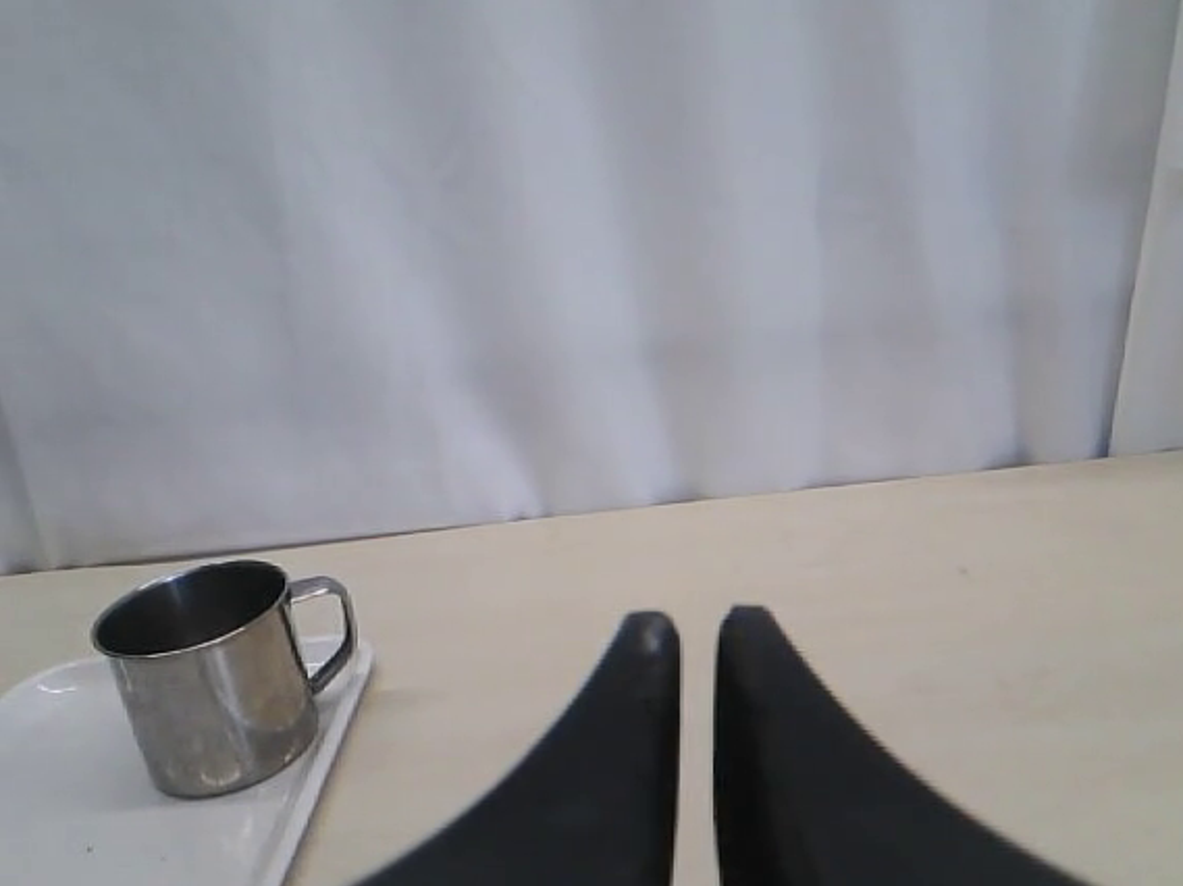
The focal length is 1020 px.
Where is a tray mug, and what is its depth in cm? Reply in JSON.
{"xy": [208, 691], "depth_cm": 44.6}
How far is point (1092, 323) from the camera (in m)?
0.685
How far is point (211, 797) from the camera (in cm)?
46.8
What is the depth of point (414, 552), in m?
0.687
